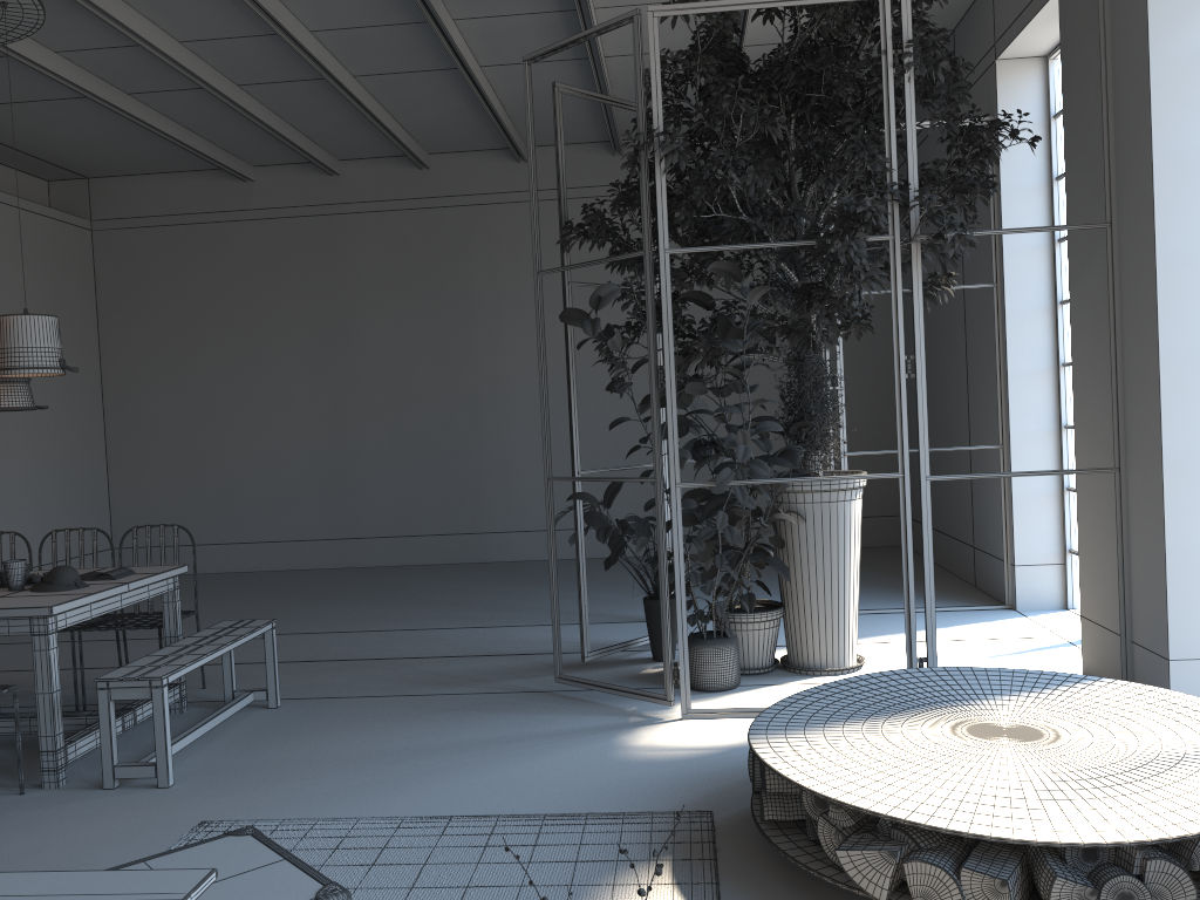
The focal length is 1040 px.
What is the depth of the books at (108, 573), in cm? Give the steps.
Endpoints: (81, 578), (135, 570)
Actual size ≈ 27.5 cm
Apparent size = √((135 - 81)² + (578 - 570)²) = 55 px
Distance = focal length · actual size / apparent size = 1040 · 27.5 / 55 = 520.0 cm
